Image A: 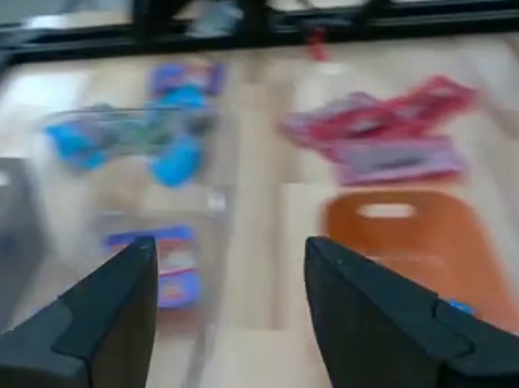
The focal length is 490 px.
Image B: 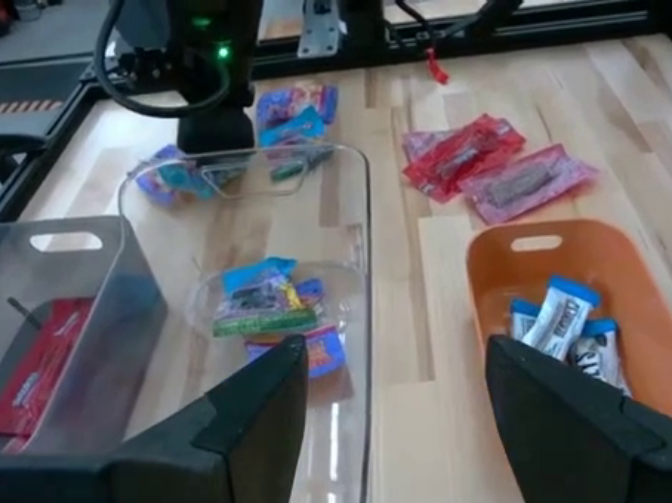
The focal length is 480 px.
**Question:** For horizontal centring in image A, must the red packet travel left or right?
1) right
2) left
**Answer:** 2

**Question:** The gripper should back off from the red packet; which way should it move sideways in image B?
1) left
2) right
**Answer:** 2

